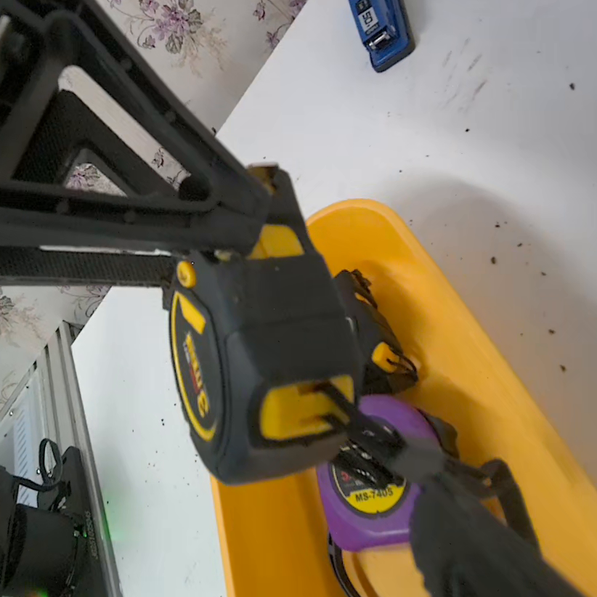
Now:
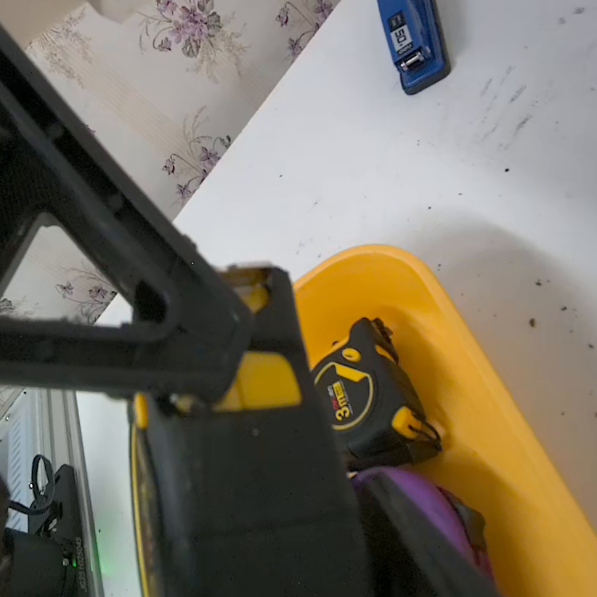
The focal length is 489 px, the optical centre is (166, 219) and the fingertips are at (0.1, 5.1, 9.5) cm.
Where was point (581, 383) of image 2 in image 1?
[535, 306]
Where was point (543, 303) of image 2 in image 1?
[502, 242]
